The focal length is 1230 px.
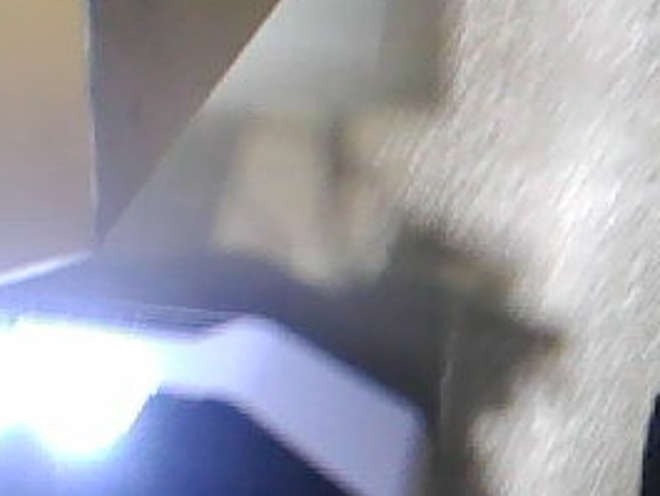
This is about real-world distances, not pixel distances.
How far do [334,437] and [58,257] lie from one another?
43.5 centimetres

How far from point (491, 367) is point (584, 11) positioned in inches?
10.08

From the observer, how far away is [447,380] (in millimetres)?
864

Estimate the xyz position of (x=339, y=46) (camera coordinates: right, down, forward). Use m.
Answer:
(0.007, -0.128, 0.777)

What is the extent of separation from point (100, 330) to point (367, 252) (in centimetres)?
18.3

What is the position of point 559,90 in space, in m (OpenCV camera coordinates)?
(0.142, -0.097, 0.760)

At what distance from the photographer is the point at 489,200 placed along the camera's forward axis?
80.3cm

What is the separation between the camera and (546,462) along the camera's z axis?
879 mm

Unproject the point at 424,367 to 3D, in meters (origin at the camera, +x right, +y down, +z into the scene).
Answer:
(0.066, 0.083, 0.861)

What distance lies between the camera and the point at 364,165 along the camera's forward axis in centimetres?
80.9

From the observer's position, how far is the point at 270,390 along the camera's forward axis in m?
0.753

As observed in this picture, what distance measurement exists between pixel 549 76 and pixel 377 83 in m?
0.108

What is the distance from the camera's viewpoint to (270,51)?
787 millimetres

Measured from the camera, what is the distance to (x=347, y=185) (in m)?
0.818

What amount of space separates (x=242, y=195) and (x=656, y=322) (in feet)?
0.939

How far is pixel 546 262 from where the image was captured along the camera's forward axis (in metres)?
0.812

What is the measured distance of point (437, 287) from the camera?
837 millimetres

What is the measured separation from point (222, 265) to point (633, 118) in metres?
0.291
